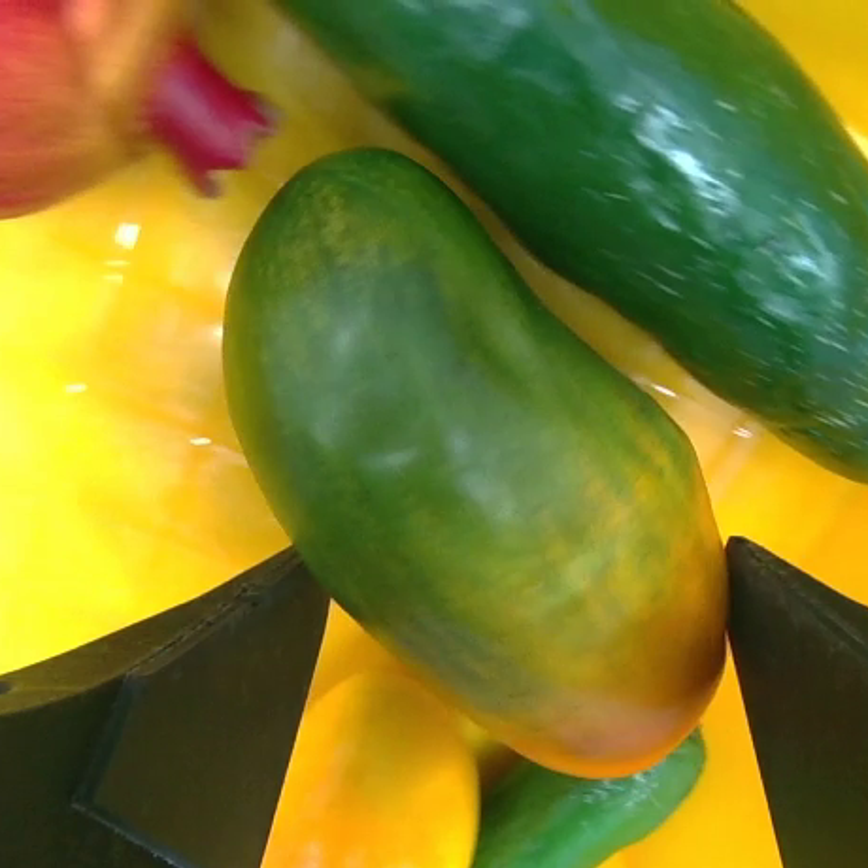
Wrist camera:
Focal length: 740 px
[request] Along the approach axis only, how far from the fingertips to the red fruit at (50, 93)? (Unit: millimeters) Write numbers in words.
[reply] Seven millimetres.
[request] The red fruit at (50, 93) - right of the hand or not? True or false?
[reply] False.
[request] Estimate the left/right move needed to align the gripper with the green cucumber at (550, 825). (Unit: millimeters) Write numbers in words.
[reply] Right: six millimetres.
